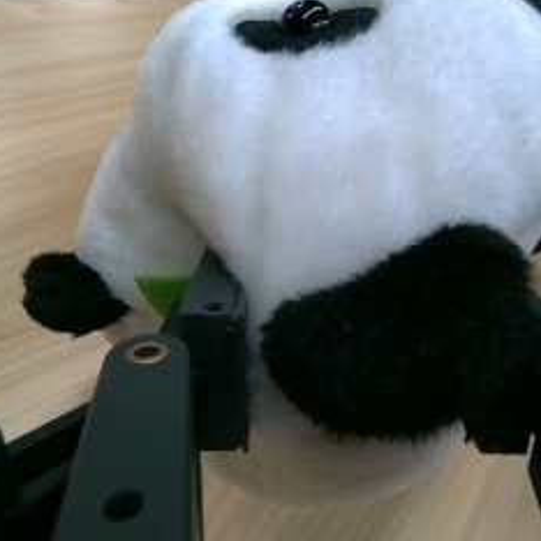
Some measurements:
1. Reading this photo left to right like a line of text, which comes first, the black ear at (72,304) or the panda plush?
The black ear.
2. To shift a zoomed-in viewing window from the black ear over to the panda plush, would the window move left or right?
Right.
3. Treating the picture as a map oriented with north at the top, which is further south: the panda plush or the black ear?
The black ear.
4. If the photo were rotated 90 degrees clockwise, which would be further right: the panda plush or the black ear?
The panda plush.
